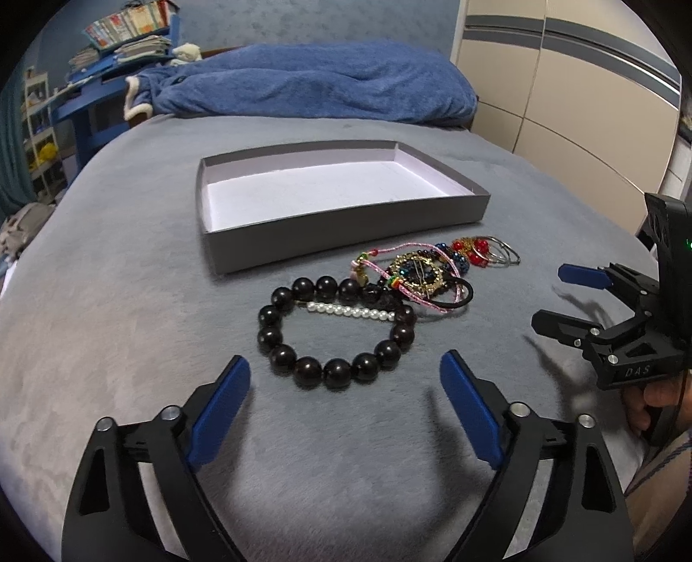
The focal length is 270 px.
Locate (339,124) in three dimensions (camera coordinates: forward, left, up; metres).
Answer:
(0.601, 0.017, 0.416)

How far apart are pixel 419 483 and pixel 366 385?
58 millimetres

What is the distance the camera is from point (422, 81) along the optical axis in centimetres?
78.6

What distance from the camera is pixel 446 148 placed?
58.1cm

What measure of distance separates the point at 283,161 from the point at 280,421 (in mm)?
307

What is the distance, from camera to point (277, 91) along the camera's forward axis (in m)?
0.728

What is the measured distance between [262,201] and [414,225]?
6.02 inches

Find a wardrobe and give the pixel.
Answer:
(562,108)

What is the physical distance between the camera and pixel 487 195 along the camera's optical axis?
0.256 metres

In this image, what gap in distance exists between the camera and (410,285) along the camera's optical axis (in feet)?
0.582

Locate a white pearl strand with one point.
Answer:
(350, 310)

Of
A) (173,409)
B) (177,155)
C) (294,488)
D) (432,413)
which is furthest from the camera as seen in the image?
(177,155)

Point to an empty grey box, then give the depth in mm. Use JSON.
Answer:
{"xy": [346, 236], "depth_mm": 203}

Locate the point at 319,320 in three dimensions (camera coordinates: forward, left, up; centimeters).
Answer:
(15.9, 1.6, -2.1)

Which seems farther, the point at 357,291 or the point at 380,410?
the point at 357,291

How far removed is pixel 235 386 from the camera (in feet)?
0.317

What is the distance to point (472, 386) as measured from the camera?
3.27 inches

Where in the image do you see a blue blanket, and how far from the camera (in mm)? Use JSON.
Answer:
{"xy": [303, 87], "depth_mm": 743}

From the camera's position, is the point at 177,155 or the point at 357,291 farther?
the point at 177,155

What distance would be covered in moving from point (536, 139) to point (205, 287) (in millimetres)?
1677

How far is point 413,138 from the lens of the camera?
0.600m

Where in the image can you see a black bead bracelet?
(303, 368)
